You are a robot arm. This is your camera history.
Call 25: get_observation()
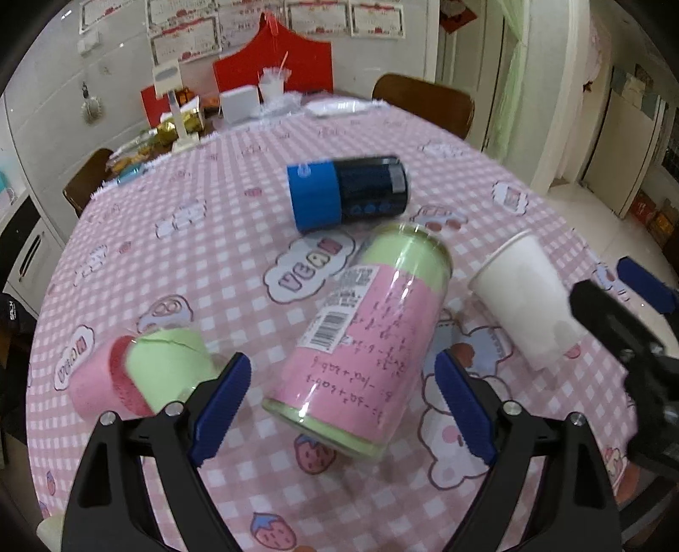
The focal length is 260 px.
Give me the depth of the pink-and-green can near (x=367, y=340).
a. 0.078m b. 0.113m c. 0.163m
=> b
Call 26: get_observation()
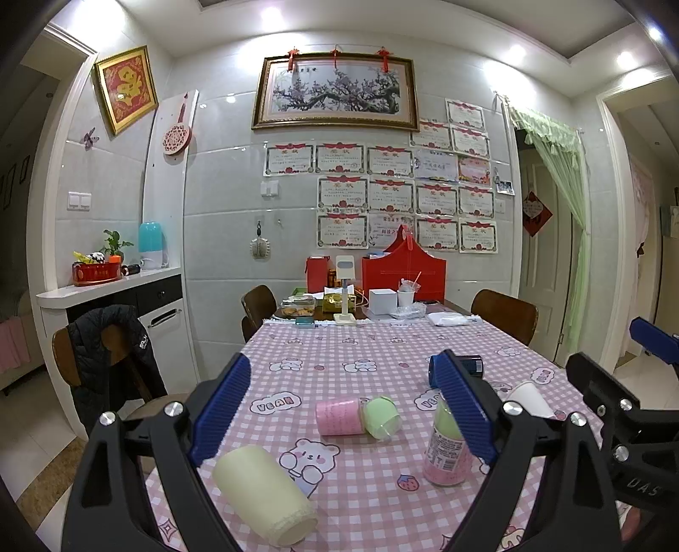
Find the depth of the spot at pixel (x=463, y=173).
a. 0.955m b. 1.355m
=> b
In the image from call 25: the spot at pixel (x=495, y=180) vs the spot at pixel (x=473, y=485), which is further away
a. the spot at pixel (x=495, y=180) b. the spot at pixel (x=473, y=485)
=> a
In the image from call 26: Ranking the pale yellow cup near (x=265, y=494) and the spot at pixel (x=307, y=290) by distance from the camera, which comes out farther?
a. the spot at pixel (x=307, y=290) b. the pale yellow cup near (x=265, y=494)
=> a
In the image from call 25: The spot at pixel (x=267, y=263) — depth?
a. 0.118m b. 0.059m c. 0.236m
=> c
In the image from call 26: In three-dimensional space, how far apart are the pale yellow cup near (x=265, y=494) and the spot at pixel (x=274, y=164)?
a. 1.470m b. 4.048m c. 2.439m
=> a
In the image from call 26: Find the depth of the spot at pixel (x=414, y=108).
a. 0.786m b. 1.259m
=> b
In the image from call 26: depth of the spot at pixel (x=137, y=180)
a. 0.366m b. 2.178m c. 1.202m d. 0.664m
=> c
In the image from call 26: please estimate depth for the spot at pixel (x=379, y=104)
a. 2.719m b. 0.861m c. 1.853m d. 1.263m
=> d
